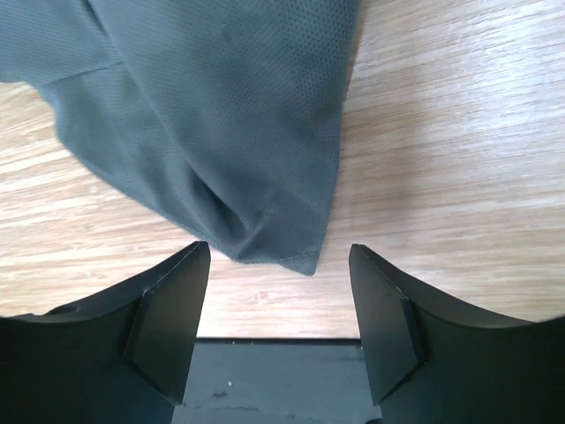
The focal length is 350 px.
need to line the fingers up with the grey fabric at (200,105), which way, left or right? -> left
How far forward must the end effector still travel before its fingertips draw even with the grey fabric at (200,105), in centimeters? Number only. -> 3.5
